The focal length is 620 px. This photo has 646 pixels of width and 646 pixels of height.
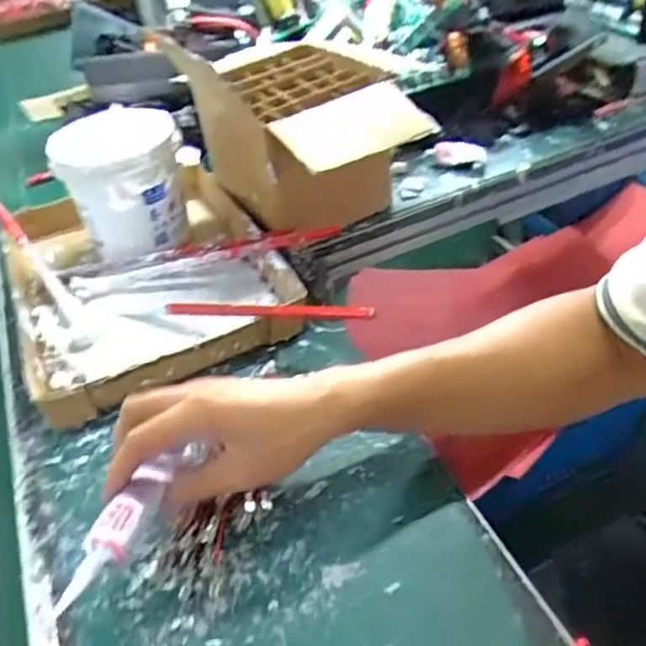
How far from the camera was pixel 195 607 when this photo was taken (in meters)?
0.381

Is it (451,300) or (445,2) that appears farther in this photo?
(451,300)

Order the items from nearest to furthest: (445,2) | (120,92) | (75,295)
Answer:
(75,295) < (445,2) < (120,92)

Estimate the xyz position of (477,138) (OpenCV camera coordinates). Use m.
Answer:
(0.181, -0.216, 0.724)

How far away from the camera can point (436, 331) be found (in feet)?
3.575

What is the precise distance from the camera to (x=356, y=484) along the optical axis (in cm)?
43.4

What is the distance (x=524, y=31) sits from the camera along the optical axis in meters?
0.752

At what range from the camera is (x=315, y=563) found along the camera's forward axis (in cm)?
39.6

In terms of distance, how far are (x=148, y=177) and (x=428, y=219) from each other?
0.301 meters

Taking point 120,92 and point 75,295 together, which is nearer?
point 75,295

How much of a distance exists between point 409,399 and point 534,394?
0.091m

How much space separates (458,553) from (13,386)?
1.327 ft

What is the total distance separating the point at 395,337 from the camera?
3.501 ft

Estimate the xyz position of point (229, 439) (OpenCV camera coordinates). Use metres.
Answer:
(-0.055, 0.068, 0.361)

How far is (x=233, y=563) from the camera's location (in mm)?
399

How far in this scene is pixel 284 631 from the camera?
0.365 meters

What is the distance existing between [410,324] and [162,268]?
0.558m

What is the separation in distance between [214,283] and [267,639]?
0.354 meters

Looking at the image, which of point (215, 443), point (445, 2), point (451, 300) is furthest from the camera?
point (451, 300)

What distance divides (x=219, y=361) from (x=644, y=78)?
24.36 inches

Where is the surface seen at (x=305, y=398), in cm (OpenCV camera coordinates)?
(-1.0, 4.5, 36.8)

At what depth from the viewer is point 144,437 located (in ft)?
1.151

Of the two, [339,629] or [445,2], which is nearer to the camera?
[339,629]
